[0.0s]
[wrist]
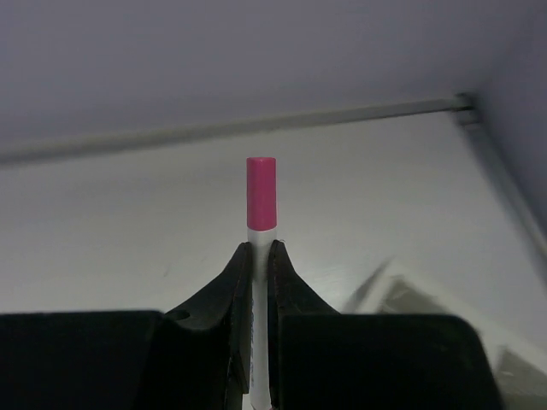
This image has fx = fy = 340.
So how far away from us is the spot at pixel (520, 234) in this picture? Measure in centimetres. Looks like 45.3 centimeters.
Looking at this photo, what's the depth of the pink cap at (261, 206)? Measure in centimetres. 12.8 centimeters or so.
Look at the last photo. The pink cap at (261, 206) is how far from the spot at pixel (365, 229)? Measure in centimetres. Approximately 33.6 centimeters.
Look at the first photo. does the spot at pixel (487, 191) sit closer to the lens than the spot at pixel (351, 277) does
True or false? false
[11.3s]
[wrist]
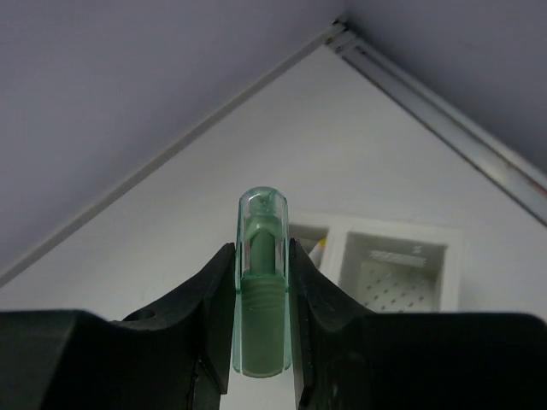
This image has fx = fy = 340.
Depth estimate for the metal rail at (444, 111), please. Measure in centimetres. I'd say 45.2 centimeters.
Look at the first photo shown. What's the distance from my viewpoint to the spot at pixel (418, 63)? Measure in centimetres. Estimated at 49.0 centimeters.
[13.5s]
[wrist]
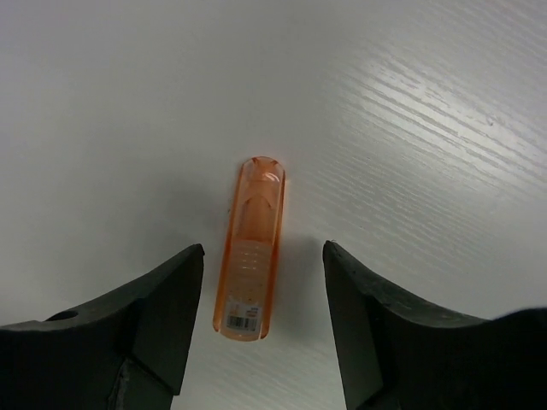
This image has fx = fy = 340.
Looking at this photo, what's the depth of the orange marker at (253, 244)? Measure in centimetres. The orange marker at (253, 244) sits about 15.1 centimeters away.
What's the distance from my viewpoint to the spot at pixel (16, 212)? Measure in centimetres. Its depth is about 16.9 centimeters.
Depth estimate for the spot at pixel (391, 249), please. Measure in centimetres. 16.3 centimeters.
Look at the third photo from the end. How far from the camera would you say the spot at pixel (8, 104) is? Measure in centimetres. Close to 43.1 centimeters.
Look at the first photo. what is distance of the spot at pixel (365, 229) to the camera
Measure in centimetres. Somewhere near 43.9 centimeters.
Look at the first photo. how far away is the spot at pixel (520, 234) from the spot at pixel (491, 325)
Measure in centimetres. Roughly 26.1 centimeters.
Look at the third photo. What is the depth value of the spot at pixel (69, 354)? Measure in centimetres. 5.3 centimeters or so.
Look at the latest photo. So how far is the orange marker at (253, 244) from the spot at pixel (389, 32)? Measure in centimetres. The distance is about 11.4 centimeters.
